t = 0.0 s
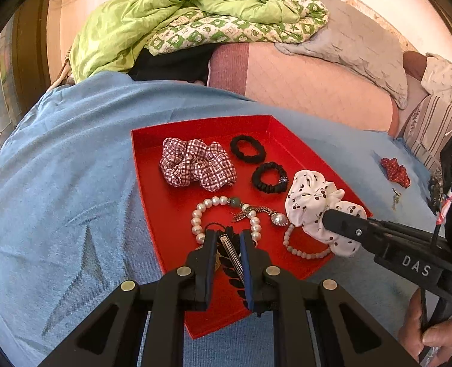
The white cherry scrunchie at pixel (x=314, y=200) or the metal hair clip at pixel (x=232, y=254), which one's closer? the metal hair clip
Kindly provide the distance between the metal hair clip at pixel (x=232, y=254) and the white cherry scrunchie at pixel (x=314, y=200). 9 cm
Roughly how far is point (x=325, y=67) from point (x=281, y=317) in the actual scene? 63 cm
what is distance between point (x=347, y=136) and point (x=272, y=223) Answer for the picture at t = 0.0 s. 40 cm
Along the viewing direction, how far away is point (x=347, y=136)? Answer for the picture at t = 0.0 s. 41 cm
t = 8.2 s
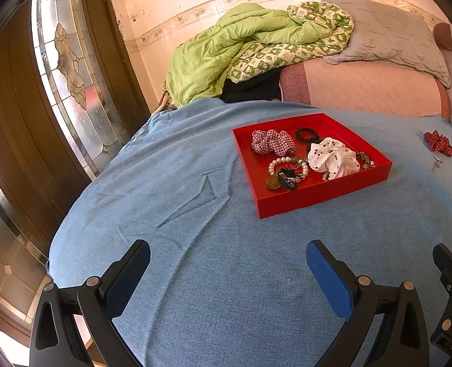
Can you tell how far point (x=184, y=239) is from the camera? 23 cm
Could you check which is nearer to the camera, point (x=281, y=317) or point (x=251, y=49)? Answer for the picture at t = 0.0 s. point (x=281, y=317)
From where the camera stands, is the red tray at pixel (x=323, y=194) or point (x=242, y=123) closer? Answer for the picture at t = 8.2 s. the red tray at pixel (x=323, y=194)
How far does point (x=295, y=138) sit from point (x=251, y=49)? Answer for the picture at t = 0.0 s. 34 cm
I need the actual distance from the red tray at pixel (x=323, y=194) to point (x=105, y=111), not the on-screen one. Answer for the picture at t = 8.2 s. 108 cm
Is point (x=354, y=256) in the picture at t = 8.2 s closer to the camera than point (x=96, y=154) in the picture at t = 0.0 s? yes
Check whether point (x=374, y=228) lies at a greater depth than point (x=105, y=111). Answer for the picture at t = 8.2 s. no
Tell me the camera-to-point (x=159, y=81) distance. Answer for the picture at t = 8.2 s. 103 cm
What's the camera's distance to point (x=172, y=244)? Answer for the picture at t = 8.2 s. 23 cm
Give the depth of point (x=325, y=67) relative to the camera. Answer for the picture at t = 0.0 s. 43 cm
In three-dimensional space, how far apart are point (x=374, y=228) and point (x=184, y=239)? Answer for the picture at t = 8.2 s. 25 cm
